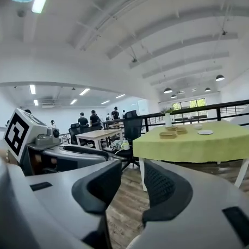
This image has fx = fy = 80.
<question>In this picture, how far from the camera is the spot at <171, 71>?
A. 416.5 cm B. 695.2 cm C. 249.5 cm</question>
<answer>A.</answer>
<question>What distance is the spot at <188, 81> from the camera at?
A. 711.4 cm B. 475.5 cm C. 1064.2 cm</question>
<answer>B.</answer>
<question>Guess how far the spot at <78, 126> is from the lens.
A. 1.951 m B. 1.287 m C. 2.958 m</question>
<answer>C.</answer>
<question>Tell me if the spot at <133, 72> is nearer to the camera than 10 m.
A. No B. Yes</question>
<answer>B.</answer>
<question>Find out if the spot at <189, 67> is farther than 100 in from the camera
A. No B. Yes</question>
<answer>B.</answer>
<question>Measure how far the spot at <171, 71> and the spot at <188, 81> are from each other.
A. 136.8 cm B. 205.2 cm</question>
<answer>B.</answer>
